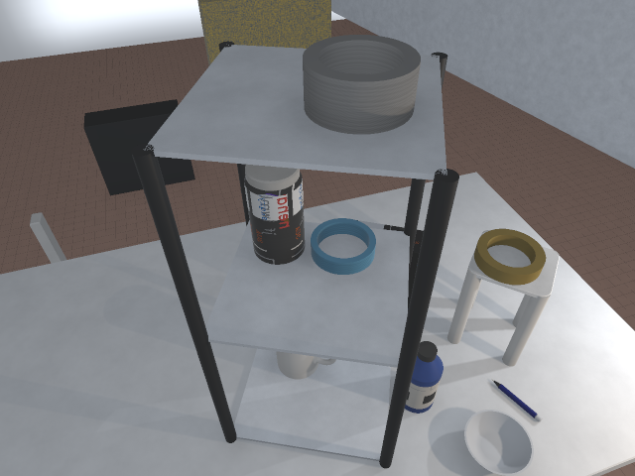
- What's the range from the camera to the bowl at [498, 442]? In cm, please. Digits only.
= 75.7
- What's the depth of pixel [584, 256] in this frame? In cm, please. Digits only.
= 237.3
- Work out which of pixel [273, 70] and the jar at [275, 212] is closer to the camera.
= pixel [273, 70]
